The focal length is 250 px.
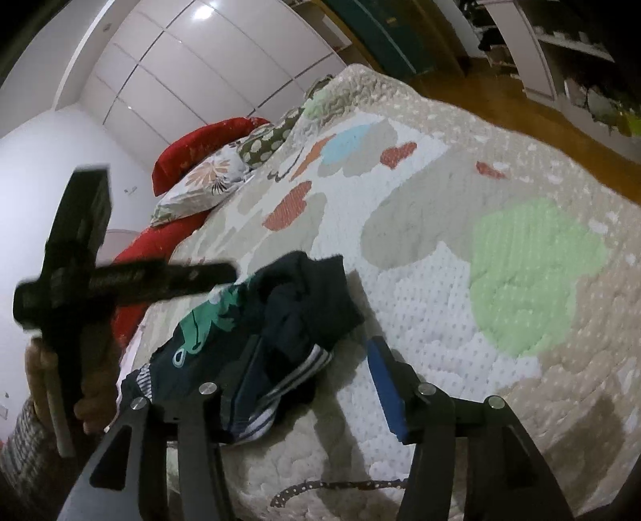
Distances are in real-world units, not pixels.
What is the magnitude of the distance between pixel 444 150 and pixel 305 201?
0.178 metres

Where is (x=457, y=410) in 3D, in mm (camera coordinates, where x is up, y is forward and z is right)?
(-46, 65, 48)

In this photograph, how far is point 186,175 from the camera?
0.801 meters

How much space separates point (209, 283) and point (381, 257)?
12.0cm

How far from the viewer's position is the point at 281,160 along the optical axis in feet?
1.734

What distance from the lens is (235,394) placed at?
0.255 ft

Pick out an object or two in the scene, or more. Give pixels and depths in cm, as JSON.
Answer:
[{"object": "red cushion", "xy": [192, 148], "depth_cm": 79.4}]

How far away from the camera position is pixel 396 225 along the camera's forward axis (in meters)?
0.175

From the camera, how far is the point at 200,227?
2.826 feet

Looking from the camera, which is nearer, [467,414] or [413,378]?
[467,414]

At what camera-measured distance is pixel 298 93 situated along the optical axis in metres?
1.651

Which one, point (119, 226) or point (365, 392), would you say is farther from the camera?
point (119, 226)

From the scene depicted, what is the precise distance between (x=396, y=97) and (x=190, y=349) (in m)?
0.496

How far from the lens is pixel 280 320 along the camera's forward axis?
147mm

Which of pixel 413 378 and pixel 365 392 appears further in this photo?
pixel 365 392

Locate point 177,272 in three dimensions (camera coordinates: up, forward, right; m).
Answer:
(0.002, 0.123, -0.077)

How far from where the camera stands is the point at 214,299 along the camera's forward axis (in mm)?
251

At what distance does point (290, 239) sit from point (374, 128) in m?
0.196
